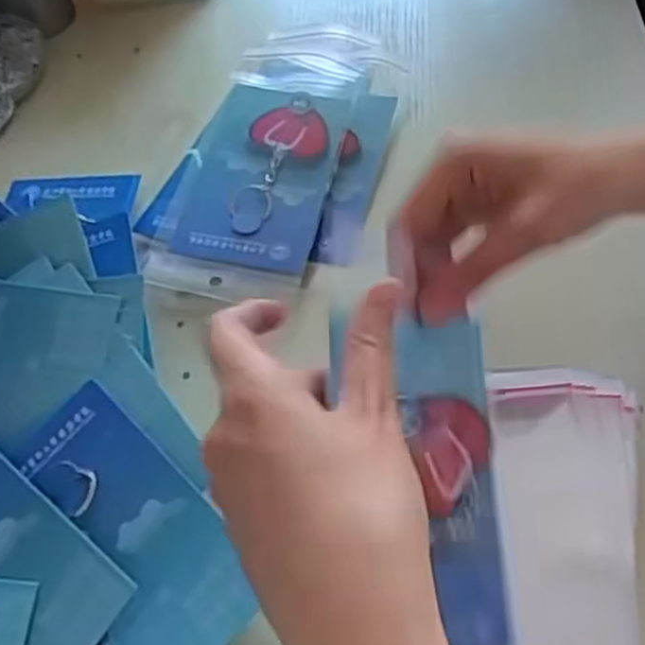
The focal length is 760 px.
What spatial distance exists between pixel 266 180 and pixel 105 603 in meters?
0.242

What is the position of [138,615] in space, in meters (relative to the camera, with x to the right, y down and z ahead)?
(-0.077, 0.123, 0.355)

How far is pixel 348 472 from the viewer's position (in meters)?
0.228

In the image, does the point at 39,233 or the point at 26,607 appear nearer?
the point at 26,607

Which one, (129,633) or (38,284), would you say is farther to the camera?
(38,284)

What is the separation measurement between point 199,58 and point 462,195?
349 millimetres

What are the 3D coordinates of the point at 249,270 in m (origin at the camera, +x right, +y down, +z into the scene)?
(-0.041, -0.032, 0.444)

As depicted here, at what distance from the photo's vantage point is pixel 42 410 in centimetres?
39.2

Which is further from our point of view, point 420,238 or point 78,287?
point 78,287

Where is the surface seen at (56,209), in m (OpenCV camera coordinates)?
(-0.147, -0.065, 0.436)

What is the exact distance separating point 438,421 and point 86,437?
175mm

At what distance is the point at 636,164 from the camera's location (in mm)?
317

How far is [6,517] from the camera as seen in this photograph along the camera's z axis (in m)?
0.371

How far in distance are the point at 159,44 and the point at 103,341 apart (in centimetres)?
32.4

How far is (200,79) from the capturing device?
573 mm

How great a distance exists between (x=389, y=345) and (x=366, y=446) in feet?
0.146

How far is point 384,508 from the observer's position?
0.734 ft

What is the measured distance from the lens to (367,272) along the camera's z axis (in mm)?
451

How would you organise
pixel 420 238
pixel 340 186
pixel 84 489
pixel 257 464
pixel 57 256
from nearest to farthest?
pixel 257 464 → pixel 420 238 → pixel 84 489 → pixel 57 256 → pixel 340 186

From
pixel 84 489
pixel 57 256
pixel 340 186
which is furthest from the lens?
pixel 340 186

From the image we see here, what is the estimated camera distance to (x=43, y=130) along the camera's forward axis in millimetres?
576

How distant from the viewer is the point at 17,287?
41.3cm

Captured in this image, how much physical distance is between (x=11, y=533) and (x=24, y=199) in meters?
0.213
